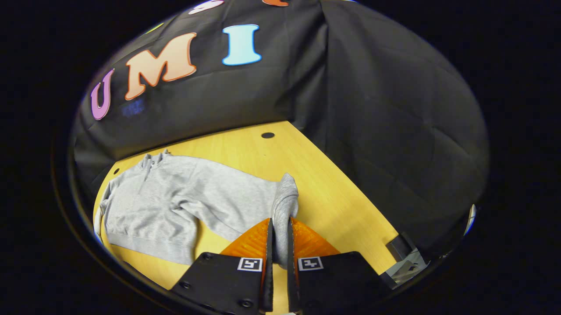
(1) Need depth of the spot at pixel (x=285, y=167) from the camera. Answer in centimetres. Just the number.
Solution: 40.9
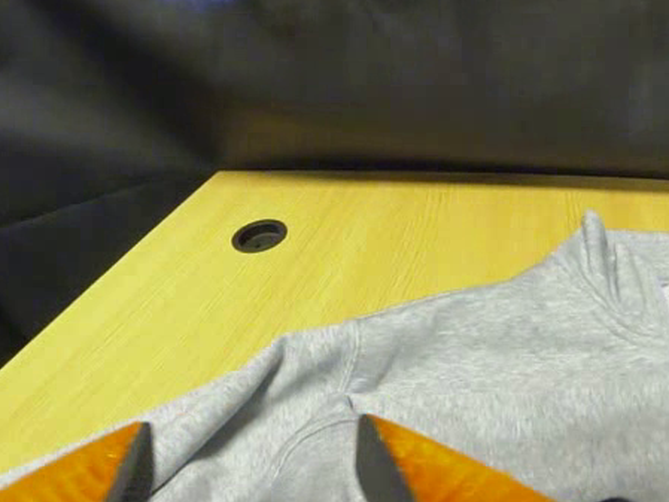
(2) Need depth of the spot at pixel (x=365, y=29) from the camera. Answer in centimetres. Just the number.
Solution: 36.8
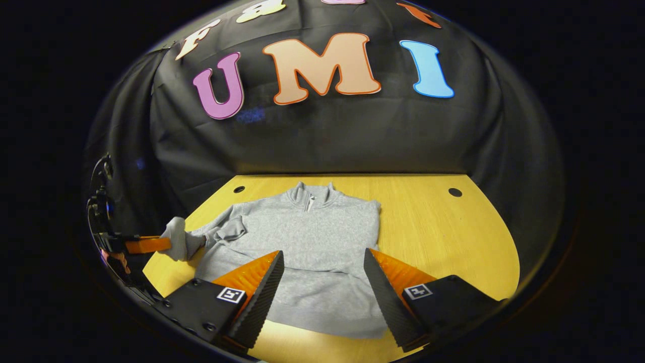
(3) Need depth of the spot at pixel (x=345, y=171) from the camera. Answer in centimetres. Just the number.
Solution: 62.3
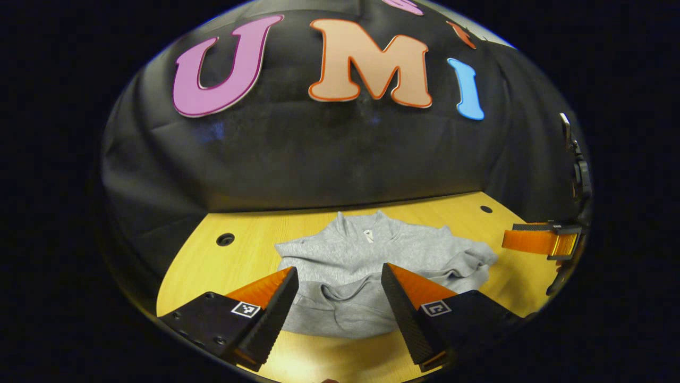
(4) Need depth of the spot at pixel (x=439, y=161) from the camera. Answer in centimetres. Just the number.
Solution: 42.9
